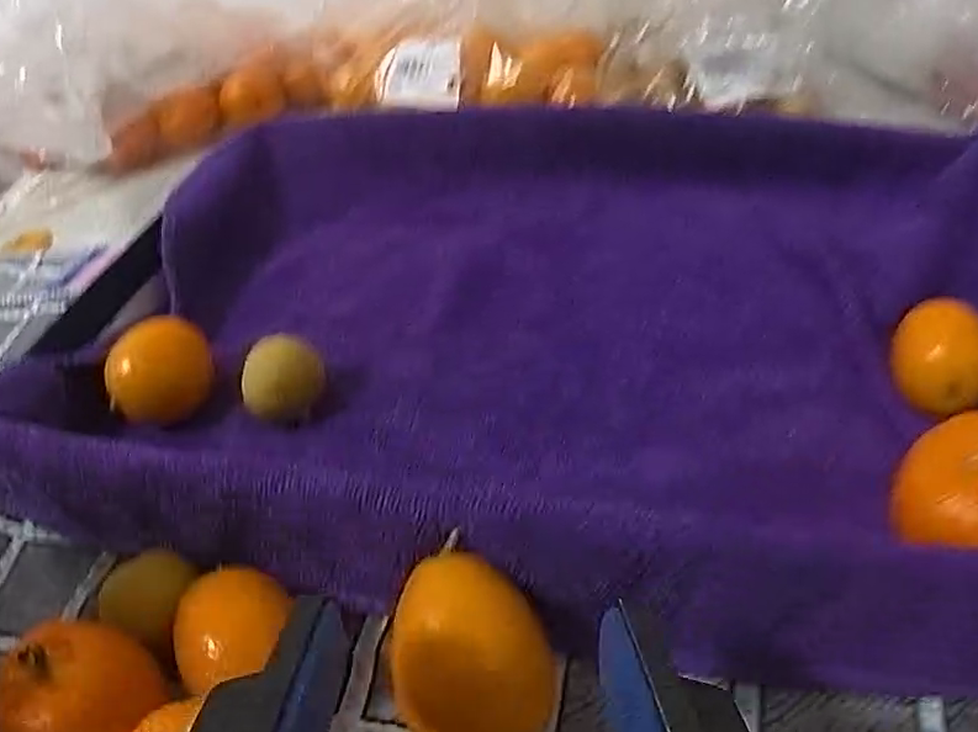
I'd like to know the width of the yellow-green fruit at 281,367. Report lengths in cm. Digits only.
2.4
Distance, the purple towel at 603,345 to the yellow-green fruit at 281,367 in cm? Digits only.
9.5
Which is at less depth: the larger orange at 233,611 or the yellow-green fruit at 281,367?
larger orange
